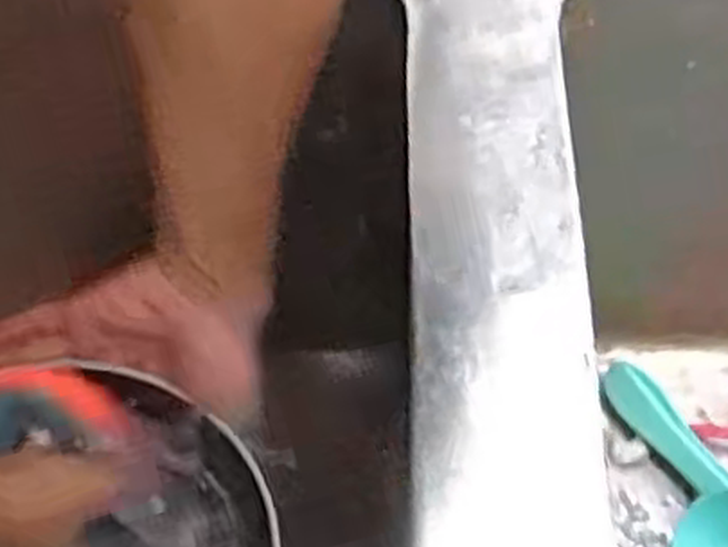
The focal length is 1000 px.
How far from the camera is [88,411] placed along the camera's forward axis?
524 mm

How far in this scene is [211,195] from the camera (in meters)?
0.432

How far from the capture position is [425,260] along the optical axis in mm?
350

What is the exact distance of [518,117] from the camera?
1.265 feet

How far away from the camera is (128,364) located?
52.7 cm

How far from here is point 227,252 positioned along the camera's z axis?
1.505 feet

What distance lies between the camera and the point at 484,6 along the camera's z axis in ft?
1.371

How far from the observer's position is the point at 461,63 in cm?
40.2

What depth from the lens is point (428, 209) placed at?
362 millimetres

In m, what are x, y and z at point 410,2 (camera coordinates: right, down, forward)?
(0.021, -0.105, 0.419)
